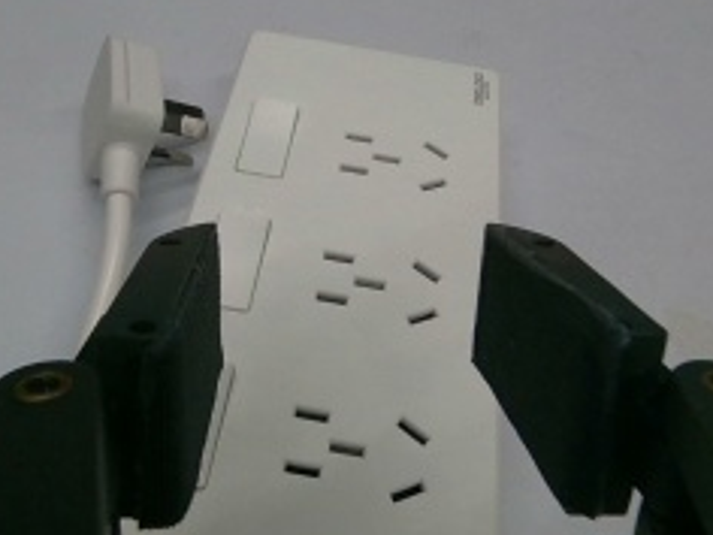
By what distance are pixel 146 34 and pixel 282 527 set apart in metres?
0.195

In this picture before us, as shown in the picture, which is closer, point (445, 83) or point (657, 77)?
point (445, 83)

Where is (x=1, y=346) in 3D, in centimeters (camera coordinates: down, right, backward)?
(2.2, -9.9, -17.5)

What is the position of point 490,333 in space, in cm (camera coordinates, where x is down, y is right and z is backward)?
(1.0, 2.0, -10.3)

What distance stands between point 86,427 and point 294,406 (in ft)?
0.294

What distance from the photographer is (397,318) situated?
0.167 m

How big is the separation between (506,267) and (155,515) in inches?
2.33

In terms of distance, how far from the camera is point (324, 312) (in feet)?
0.543

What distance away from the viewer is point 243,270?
169 mm

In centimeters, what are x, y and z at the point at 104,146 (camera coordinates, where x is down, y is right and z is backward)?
(-3.5, -7.4, -18.8)

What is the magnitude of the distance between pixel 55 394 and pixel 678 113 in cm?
25.6

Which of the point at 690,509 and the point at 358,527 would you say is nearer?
the point at 690,509

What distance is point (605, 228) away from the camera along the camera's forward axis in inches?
8.78

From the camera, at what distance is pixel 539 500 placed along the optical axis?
0.564 feet

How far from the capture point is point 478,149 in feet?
0.665

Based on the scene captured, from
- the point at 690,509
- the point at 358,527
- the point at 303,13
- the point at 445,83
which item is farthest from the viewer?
the point at 303,13

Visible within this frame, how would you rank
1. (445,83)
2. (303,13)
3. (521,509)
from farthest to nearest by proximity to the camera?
1. (303,13)
2. (445,83)
3. (521,509)

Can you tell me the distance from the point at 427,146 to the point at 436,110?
0.016 meters

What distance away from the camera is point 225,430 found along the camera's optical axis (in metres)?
0.146

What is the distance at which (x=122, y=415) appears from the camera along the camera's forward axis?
7.4 centimetres

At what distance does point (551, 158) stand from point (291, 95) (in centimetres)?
9.6

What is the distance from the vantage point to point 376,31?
0.873 feet

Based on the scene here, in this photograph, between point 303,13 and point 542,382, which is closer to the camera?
point 542,382
